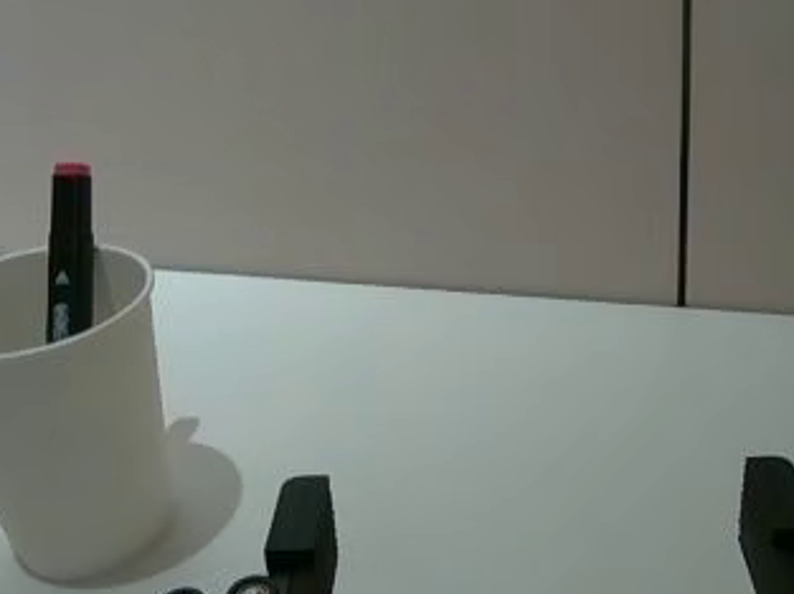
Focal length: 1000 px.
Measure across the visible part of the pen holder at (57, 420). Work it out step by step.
Physical size ≈ 13.0 cm
Edge pixels: (0, 258), (153, 539)
Apparent size = √((153 − 0)² + (539 − 258)²) = 320 px
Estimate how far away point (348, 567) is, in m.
0.402
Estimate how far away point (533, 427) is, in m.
0.479
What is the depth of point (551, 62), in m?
0.522
